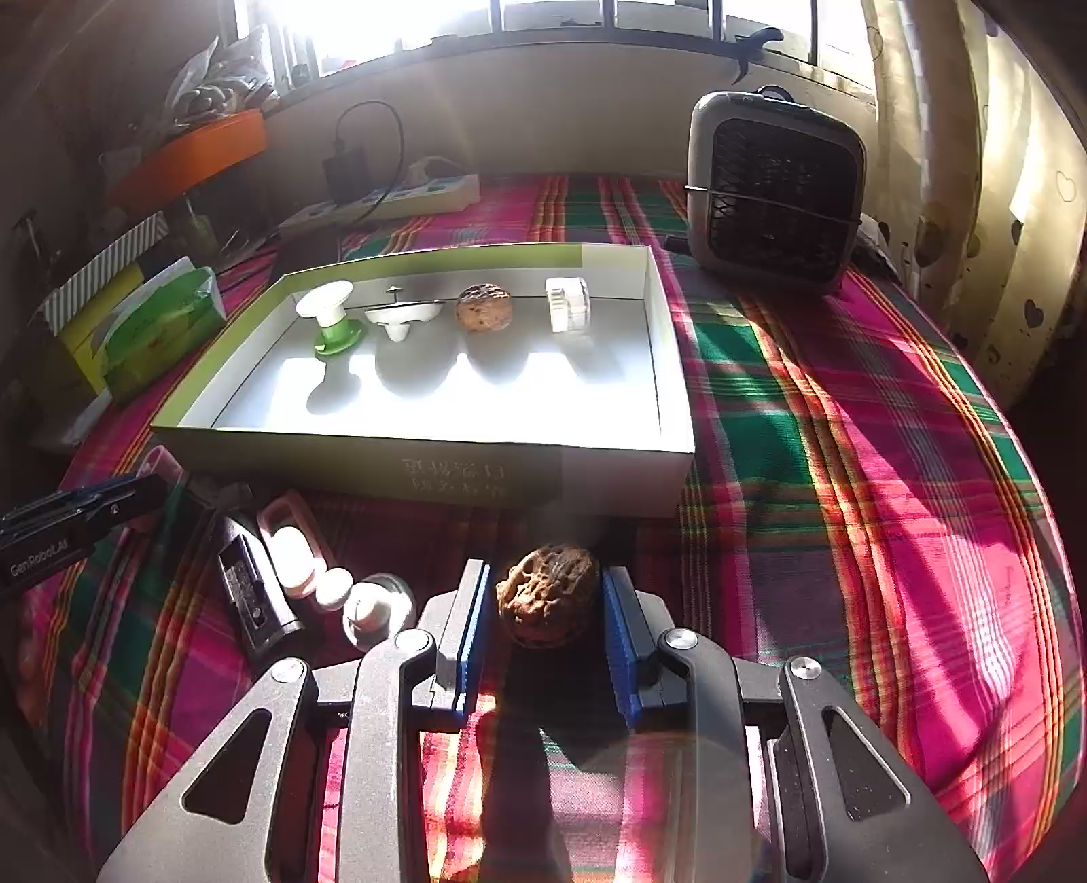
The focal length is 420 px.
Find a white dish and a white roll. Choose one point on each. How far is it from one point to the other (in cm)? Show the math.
White dish: pixel (401, 316), depth: about 20.2 cm
White roll: pixel (566, 303), depth: about 19.1 cm
Gap in the image plane: about 8.5 cm
Depth gap = 20.2 - 19.1 = 1.1 cm
Distance = sqrt(gap in the image plane^2 + depth gap^2) = sqrt(8.5^2 + 1.1^2) = 8.6 cm
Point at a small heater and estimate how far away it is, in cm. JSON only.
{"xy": [774, 190], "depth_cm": 18.7}
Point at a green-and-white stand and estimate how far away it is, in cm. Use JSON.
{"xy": [329, 316], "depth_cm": 20.4}
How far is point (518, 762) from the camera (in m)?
0.093
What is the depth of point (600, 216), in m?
0.342
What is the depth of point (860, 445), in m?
0.153
